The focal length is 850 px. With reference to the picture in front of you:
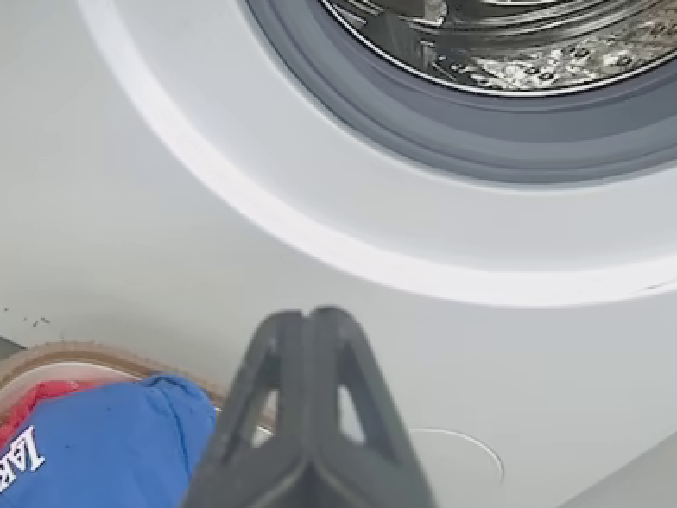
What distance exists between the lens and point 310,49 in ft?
1.524

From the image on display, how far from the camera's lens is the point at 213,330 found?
1.902 feet

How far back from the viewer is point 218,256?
21.05 inches

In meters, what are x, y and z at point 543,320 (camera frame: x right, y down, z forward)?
(0.129, 0.043, 0.545)

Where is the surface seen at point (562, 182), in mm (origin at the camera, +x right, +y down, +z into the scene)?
(130, -42, 501)

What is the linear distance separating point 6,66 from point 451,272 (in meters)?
0.288

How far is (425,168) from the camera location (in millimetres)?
501

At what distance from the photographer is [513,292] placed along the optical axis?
539mm

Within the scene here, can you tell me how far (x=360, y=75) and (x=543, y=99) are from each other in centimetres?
11.0

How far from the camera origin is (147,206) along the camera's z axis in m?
0.514

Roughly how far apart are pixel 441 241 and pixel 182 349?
20.0cm

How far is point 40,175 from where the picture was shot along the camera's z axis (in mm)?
508

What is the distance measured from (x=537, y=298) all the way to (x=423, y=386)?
0.359 ft

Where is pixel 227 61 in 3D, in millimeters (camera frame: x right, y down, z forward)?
(-63, -106, 470)

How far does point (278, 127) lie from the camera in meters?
0.492

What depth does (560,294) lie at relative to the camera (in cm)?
53.5

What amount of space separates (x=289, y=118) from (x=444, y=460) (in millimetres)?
306
